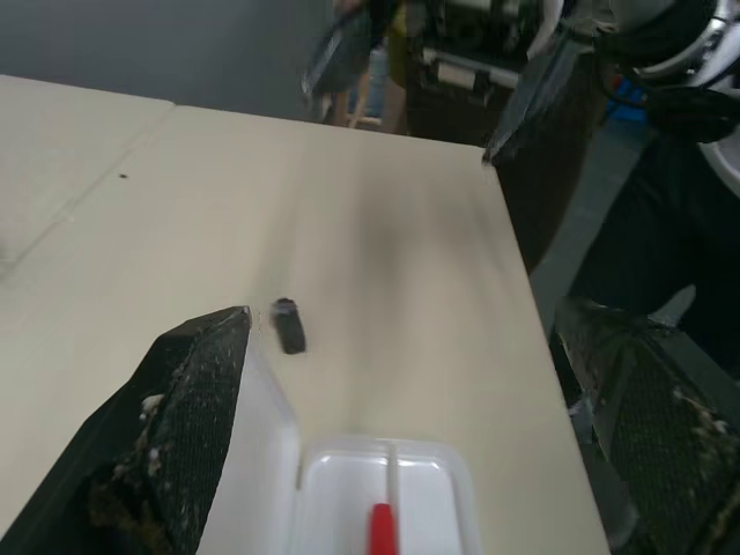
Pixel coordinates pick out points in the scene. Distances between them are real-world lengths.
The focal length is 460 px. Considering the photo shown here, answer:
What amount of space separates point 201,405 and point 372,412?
20.8 centimetres

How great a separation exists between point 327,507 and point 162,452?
7.51 inches

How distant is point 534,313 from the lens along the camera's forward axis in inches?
13.90

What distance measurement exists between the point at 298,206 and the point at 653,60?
0.930 feet

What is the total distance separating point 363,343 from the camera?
0.308 m

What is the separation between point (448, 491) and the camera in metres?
0.241

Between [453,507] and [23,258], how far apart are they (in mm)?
338

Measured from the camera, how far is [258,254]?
36.1 centimetres

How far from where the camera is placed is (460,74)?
0.640 feet

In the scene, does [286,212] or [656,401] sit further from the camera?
[286,212]

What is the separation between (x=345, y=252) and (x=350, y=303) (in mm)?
58

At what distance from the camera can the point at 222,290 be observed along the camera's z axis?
0.327 metres

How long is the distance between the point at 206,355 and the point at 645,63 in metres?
0.297

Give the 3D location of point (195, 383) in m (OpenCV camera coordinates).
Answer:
(-0.027, 0.016, 0.072)

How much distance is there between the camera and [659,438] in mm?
68

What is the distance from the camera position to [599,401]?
3.28 inches

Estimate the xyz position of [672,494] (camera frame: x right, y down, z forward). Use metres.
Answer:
(0.044, 0.031, 0.065)

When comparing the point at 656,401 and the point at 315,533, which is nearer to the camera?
the point at 656,401

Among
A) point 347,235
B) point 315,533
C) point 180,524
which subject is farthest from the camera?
point 347,235

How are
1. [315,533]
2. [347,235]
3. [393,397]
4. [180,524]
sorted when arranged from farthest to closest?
[347,235] > [393,397] > [315,533] > [180,524]

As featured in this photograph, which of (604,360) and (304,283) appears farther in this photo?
(304,283)

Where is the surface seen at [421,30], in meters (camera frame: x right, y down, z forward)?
(0.022, -0.105, 0.189)

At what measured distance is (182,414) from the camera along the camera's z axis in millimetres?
66
